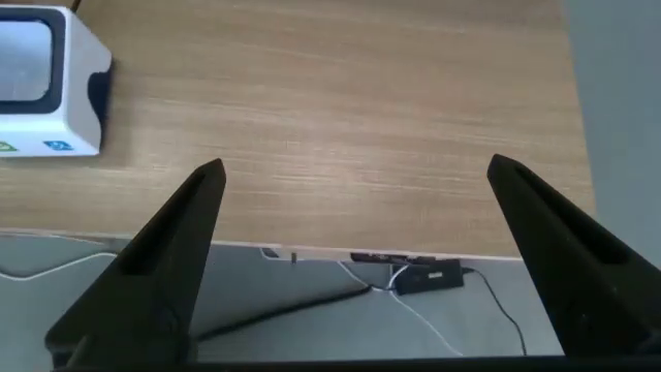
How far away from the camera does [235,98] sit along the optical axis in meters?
0.356

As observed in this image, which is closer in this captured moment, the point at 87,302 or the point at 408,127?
the point at 87,302

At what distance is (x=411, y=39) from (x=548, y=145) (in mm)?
203

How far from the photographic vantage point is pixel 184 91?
1.151ft

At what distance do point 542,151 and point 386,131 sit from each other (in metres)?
0.183

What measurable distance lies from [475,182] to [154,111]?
1.131ft

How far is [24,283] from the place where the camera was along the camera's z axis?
896 millimetres

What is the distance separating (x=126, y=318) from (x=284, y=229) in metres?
0.261

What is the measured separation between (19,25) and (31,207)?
0.513 feet

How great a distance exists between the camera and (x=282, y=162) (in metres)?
0.343

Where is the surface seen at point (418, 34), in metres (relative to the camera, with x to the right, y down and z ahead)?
(0.109, -0.184, 0.410)

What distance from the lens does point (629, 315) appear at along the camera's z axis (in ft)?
0.208

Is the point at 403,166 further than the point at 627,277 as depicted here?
Yes

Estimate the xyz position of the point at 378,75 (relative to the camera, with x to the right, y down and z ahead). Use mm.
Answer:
(56, -125, 386)

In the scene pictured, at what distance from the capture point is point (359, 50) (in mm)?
392

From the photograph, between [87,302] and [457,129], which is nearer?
[87,302]

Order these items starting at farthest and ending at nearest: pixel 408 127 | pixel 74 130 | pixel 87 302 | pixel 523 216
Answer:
1. pixel 408 127
2. pixel 74 130
3. pixel 523 216
4. pixel 87 302

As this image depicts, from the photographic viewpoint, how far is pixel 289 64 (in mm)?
375

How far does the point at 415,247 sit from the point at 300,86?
210mm

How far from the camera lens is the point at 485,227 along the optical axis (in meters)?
0.349

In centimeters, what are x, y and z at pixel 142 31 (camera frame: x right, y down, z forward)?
(-20.4, -16.8, 36.4)

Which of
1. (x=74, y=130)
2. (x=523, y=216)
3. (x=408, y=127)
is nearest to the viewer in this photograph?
(x=523, y=216)

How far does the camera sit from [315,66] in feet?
1.243
